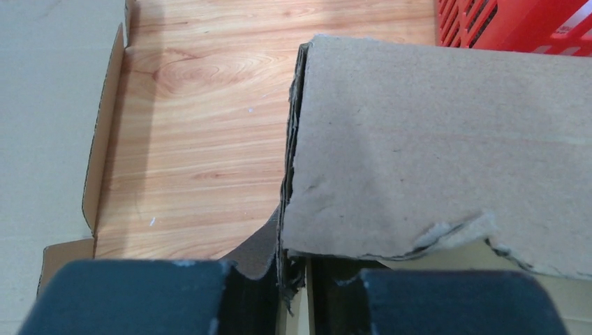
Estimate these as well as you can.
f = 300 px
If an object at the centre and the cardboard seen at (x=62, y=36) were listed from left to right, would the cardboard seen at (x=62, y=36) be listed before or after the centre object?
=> before
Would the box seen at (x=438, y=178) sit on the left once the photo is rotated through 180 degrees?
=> yes
